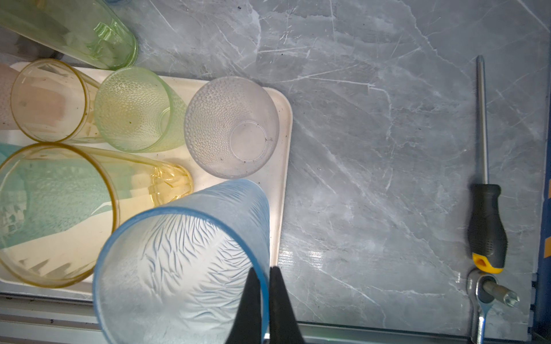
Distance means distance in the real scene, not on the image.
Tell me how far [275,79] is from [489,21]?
0.279 m

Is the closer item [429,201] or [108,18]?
[108,18]

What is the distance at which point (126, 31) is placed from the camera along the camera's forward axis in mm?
237

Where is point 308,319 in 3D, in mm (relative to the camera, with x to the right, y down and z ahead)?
(52, 188, 254)

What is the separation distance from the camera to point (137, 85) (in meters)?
0.178

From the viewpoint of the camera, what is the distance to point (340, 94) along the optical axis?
250 mm

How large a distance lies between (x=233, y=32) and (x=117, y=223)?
24.4 centimetres

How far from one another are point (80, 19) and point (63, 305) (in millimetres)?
340

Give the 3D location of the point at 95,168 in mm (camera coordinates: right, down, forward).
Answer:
(-103, 1, 114)

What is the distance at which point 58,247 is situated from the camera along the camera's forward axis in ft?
0.459

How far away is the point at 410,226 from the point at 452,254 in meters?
0.063

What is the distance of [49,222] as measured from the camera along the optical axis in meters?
0.143

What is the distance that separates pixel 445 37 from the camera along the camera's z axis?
246mm

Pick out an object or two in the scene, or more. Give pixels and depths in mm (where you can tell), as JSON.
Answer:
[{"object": "clear dimpled glass", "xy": [232, 127]}, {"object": "tray", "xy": [278, 179], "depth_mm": 249}, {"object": "frosted blue glass", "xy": [179, 262]}]

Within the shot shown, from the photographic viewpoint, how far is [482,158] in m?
0.237

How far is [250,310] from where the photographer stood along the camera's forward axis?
67 millimetres

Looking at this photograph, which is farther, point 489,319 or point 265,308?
point 489,319

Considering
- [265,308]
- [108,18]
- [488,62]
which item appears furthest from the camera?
[488,62]
